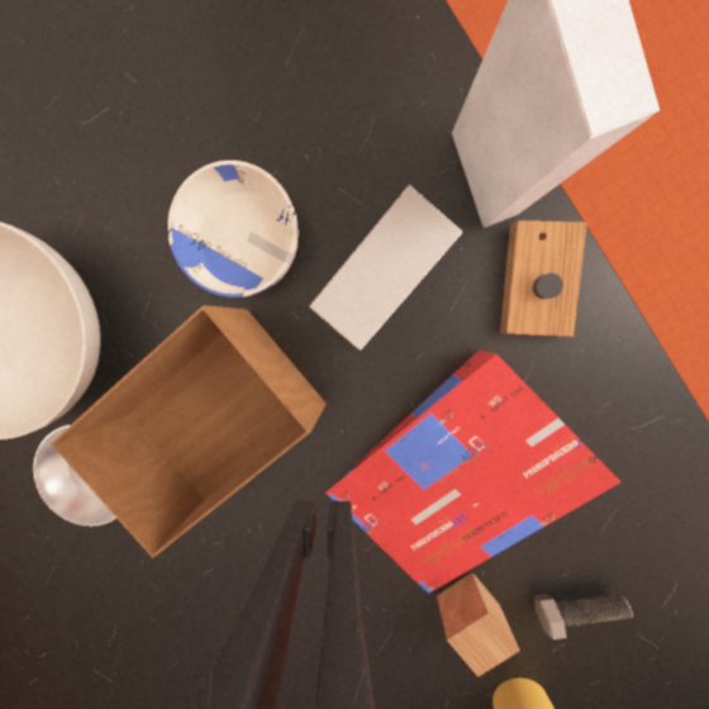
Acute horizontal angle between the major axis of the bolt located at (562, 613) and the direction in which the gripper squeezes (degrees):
12
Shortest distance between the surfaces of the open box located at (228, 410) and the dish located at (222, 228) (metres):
0.009
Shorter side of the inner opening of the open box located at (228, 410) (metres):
0.100
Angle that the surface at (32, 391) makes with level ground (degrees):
28
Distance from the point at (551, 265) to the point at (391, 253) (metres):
0.123
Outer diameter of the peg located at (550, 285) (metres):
0.018
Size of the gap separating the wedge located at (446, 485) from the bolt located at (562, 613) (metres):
0.057
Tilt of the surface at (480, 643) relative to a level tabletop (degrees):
0
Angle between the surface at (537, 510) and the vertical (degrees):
79
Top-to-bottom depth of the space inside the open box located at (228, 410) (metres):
0.066
